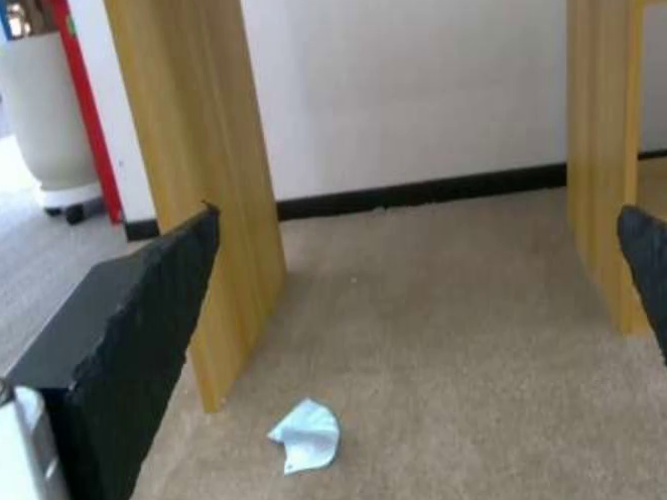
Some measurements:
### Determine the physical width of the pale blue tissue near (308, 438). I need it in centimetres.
About 8.4 centimetres, judging by the image.

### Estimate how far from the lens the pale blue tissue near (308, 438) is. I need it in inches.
About 28.0 inches from the camera.

